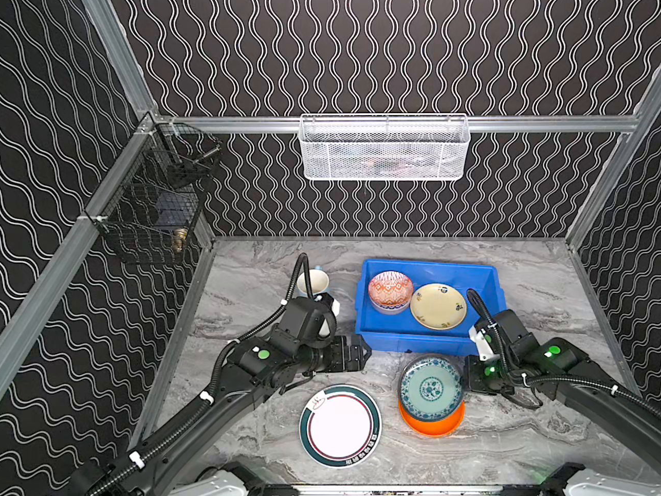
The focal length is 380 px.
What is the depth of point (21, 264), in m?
0.601
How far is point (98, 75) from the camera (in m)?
0.775
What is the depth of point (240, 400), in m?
0.498
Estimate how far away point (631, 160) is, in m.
0.999
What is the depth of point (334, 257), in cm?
118.0
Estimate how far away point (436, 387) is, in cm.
83.3
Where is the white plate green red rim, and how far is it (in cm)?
(340, 425), 85.0 cm
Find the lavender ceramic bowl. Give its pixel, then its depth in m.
(384, 310), 0.978 m
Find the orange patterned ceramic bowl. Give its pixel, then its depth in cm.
(388, 289), 104.6 cm
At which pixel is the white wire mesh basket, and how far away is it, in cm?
(400, 142), 60.8 cm
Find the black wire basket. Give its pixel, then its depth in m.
(157, 206), 0.924 m
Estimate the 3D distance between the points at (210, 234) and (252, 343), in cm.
79.7
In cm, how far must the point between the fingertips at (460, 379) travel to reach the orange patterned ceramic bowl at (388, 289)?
33.0
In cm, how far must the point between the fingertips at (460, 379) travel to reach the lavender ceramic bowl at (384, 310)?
26.4
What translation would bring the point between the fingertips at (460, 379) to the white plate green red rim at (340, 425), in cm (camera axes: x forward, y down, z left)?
4.0, 11.3, 25.7
